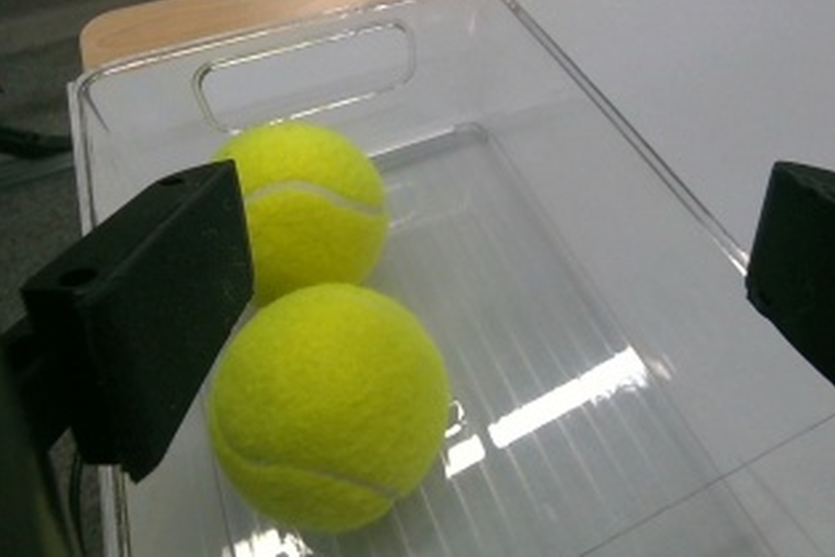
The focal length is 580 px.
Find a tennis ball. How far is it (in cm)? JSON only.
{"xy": [330, 391], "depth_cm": 13.8}
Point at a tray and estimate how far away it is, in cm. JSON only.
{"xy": [573, 473], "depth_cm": 18.7}
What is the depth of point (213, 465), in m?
0.19
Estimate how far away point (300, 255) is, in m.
0.17
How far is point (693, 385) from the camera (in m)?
0.21
